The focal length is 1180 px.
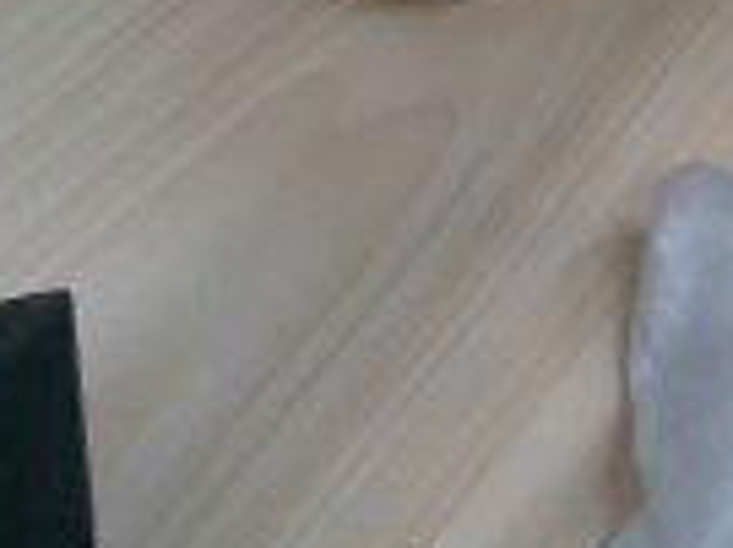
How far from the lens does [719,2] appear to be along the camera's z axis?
0.239 metres

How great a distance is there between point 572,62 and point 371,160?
46mm

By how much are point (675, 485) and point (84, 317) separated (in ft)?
0.329

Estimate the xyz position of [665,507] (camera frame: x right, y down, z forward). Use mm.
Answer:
(47, 37, 181)

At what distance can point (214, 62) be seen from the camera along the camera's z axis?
225 millimetres

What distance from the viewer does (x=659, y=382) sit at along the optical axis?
7.60 inches

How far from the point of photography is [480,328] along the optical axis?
0.203 m

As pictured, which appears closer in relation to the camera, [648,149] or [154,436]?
[154,436]

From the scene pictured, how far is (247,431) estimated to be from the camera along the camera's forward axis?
19.3 centimetres

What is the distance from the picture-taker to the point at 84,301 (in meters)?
0.203

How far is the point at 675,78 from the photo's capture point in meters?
0.229

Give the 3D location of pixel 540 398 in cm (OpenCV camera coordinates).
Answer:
(3.0, 2.1, 19.8)

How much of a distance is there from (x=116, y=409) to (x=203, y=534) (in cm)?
2.5

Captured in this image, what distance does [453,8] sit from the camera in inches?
9.22

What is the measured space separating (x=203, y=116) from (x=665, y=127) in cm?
8.7

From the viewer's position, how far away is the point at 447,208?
0.701ft

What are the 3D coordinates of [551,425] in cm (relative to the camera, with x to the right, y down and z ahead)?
(3.1, 2.5, 19.6)

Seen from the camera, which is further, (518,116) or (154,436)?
(518,116)

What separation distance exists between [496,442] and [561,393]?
0.015 metres

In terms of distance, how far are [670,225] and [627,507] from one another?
0.160 feet

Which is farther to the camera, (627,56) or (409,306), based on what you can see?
(627,56)
